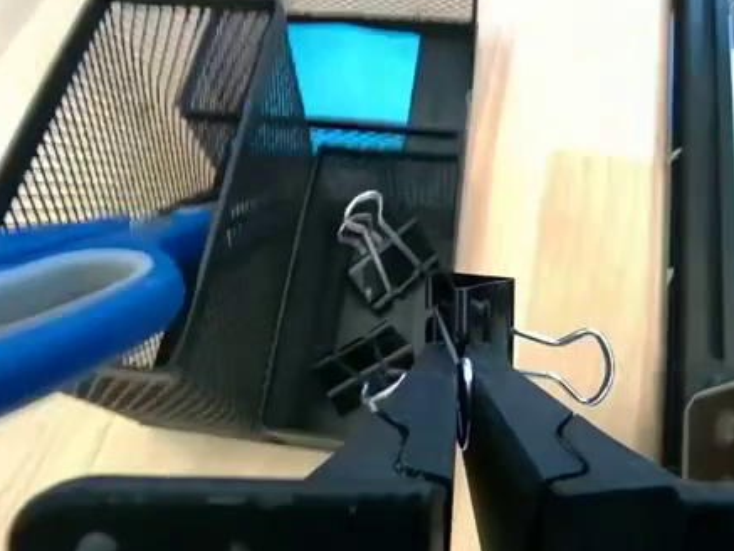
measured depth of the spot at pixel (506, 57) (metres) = 0.269
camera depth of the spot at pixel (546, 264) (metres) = 0.217
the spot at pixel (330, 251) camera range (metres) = 0.223
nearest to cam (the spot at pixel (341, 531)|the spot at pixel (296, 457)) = spot at pixel (341, 531)
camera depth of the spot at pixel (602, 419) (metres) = 0.190
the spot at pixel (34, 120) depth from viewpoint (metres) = 0.143
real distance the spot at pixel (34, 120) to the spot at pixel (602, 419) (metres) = 0.199
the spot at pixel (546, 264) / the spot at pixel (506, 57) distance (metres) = 0.117
